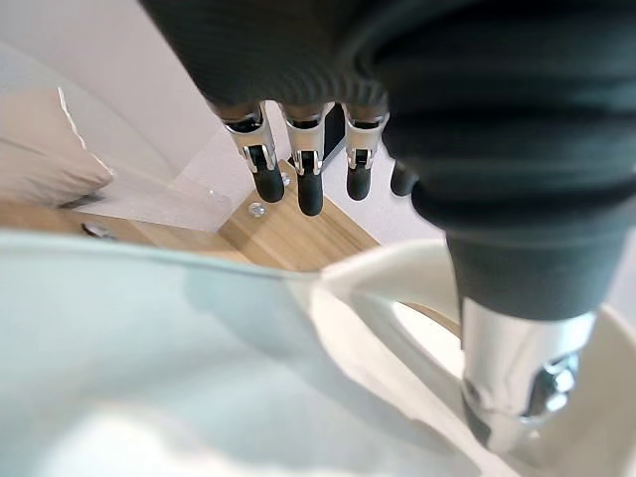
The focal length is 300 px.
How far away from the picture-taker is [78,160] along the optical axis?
587 mm

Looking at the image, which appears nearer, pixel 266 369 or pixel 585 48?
pixel 585 48

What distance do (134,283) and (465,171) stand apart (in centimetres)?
7.8

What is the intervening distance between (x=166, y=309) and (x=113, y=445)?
3.8 centimetres

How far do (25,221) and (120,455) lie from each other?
0.154 metres

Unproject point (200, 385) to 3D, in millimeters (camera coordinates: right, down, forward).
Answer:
(-28, 30, 65)

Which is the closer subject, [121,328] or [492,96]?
[492,96]

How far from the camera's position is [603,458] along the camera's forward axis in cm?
11.2

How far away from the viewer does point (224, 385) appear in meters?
0.068

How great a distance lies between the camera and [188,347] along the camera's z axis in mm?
75

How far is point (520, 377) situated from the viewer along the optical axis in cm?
7.0

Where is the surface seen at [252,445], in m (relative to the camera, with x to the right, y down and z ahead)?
(-0.014, 0.039, 0.058)

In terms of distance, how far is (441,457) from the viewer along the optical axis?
117 mm

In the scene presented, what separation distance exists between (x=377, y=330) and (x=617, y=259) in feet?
0.396

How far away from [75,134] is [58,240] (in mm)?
791

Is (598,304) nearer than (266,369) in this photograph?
Yes

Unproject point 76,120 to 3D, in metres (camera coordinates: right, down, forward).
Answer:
(-0.592, -0.297, 0.702)

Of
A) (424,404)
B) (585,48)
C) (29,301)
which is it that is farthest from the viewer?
(424,404)

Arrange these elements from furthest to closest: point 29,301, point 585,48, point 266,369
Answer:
point 266,369, point 29,301, point 585,48

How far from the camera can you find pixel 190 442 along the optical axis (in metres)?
0.053

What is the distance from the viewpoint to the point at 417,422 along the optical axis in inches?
4.74

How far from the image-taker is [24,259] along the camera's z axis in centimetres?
6.2

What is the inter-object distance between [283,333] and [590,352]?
13.0 cm
